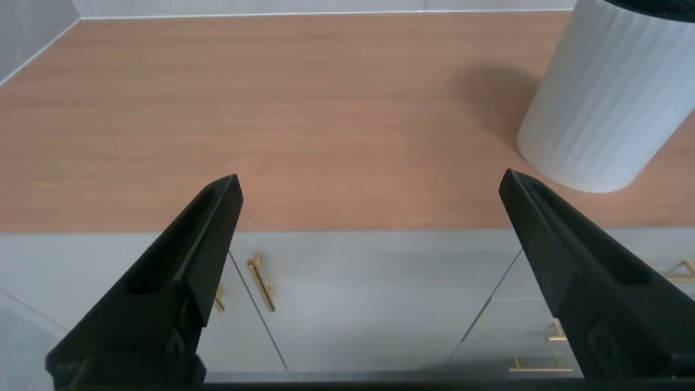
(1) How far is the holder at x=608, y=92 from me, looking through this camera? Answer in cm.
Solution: 36.2
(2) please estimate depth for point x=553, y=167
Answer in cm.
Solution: 45.1
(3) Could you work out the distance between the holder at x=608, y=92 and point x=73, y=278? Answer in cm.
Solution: 72.6
